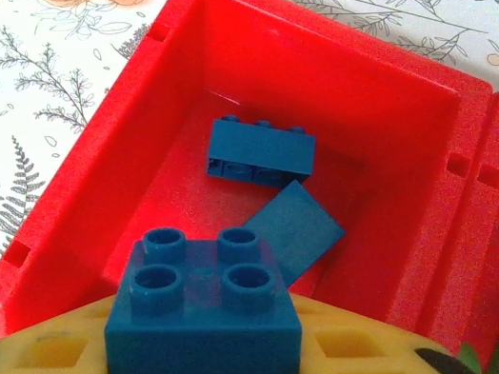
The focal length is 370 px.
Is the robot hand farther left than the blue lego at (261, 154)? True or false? True.
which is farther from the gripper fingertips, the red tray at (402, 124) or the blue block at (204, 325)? red tray
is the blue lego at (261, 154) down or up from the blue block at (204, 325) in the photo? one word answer up
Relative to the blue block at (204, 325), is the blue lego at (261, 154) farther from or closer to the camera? farther
